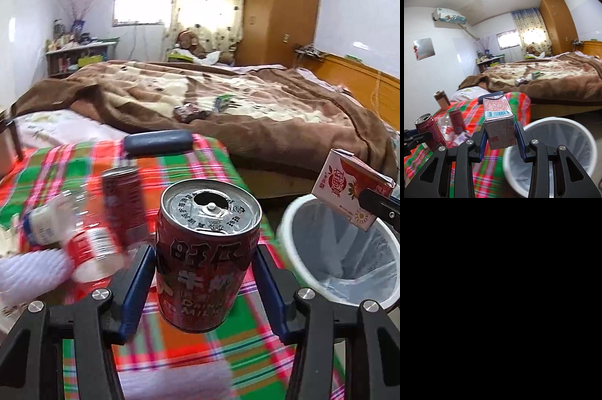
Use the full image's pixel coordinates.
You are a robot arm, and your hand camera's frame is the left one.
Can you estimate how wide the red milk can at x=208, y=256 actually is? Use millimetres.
45 millimetres

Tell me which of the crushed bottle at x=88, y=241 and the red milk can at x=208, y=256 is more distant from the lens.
the crushed bottle

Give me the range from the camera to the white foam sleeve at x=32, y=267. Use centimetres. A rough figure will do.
16 centimetres

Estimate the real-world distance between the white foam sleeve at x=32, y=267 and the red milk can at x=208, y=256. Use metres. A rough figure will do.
0.18 metres

